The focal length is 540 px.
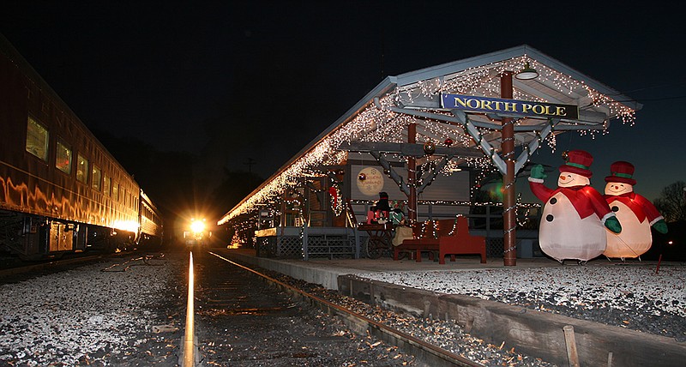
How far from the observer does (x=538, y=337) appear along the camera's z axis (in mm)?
4270

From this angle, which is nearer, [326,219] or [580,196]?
[580,196]

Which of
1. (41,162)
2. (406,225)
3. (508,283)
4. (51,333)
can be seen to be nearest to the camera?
(51,333)

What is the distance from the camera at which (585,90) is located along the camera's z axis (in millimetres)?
12758

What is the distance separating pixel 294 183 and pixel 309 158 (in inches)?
242

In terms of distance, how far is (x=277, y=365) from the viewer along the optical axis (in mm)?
4566

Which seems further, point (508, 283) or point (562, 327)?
point (508, 283)

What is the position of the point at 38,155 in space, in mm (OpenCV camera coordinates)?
(-5674, -519, 10125)

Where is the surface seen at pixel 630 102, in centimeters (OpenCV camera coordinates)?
(661, -186, 1250)

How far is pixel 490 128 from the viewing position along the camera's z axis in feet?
42.2

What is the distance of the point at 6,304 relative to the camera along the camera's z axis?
7.54 meters

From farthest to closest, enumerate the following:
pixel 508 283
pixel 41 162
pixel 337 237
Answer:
pixel 337 237 → pixel 41 162 → pixel 508 283

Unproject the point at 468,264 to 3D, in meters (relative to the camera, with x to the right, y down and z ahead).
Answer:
(2.86, 1.85, 12.40)

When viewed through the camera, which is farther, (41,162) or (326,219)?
(326,219)

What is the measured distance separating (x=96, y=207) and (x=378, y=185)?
949 centimetres

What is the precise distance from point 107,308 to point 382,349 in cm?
439

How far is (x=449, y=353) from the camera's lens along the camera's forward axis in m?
4.14

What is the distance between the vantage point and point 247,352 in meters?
5.02

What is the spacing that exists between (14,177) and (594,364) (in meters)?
8.82

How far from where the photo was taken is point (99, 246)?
18.3 meters

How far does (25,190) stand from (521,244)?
551 inches

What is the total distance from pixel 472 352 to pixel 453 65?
8.13 metres

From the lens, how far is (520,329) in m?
4.49
